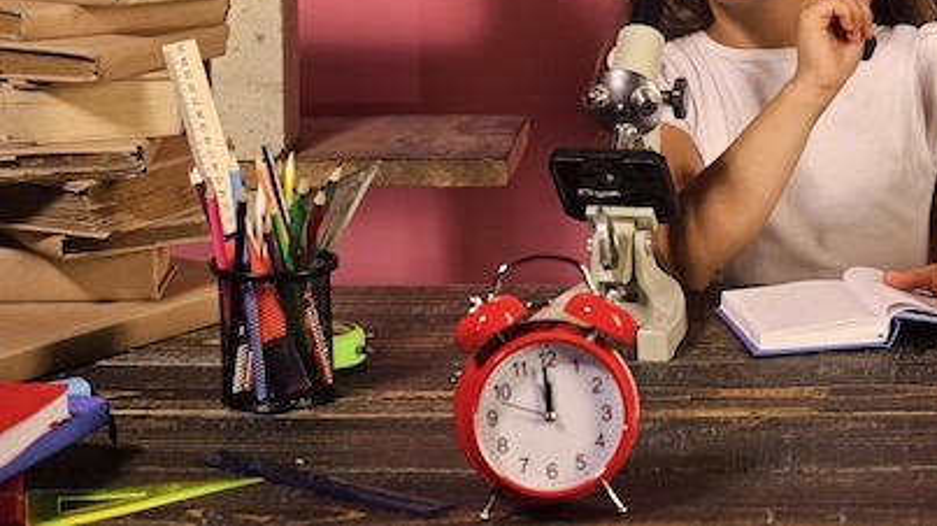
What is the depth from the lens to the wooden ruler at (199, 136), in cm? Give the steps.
Edges: (174, 41), (236, 229)
True size parallel to the image plane ≈ 15.2 cm
Size in the image = √((236 − 174)² + (229 − 41)²) = 198 px
Focal length ≈ 3300 px
Depth = focal length × true size ÷ size in the image = 3300 × 15.2 ÷ 198 = 253.3 cm
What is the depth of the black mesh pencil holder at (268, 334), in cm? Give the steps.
Edges: (274, 273), (272, 414)
True size parallel to the image plane ≈ 10.5 cm
Size in the image = √((274 − 272)² + (414 − 273)²) = 141 px
Depth = focal length × true size ÷ size in the image = 3300 × 10.5 ÷ 141 = 245.7 cm
